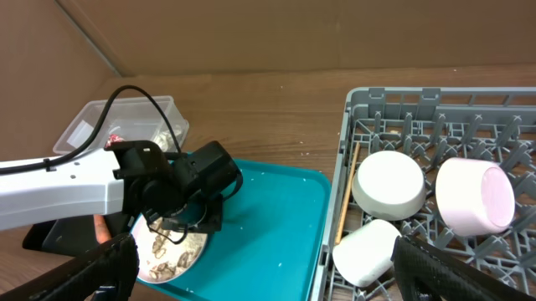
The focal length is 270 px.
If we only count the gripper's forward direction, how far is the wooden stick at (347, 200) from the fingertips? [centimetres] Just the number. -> 31.7
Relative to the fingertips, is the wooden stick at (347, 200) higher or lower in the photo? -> higher
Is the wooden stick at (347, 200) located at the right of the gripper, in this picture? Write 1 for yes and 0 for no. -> 1
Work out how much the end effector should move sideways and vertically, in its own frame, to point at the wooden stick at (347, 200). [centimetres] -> right 13.8, down 20.2
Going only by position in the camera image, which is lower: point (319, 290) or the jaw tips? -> point (319, 290)
